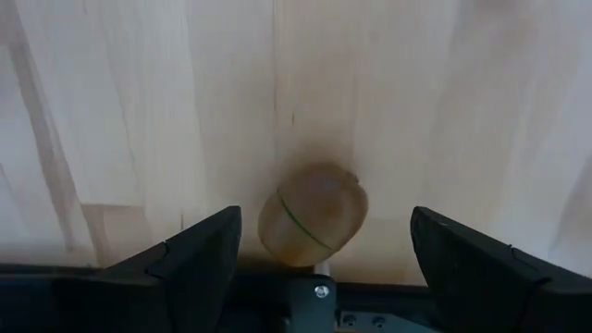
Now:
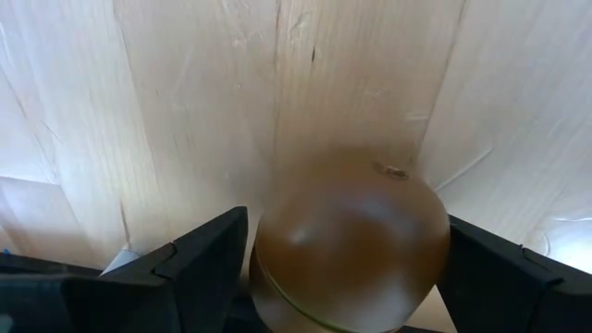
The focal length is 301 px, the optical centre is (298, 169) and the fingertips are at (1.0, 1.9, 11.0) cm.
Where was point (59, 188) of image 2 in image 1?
[142, 208]
